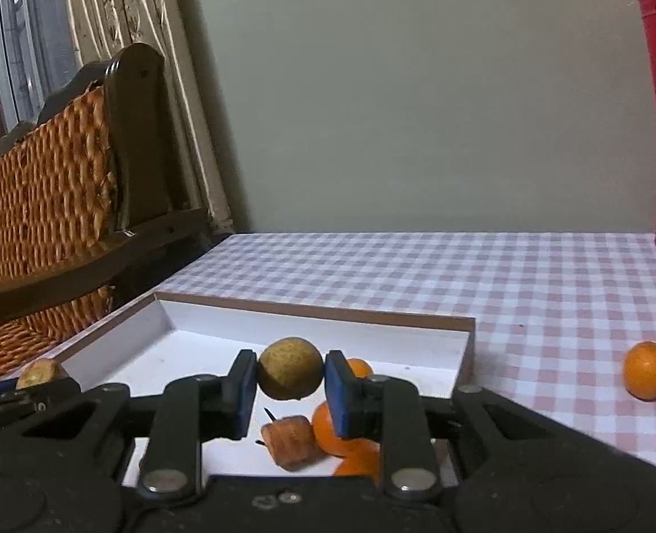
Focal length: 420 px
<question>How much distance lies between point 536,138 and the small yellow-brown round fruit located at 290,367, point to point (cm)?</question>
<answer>49.3 cm</answer>
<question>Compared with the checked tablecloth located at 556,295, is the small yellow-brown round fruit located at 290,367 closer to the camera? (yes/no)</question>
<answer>yes</answer>
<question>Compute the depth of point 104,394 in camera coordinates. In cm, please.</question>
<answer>8.2 cm</answer>
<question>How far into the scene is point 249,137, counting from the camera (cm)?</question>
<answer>71.2 cm</answer>
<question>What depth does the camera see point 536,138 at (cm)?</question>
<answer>48.3 cm</answer>
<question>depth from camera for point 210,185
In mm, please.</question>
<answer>742 mm</answer>
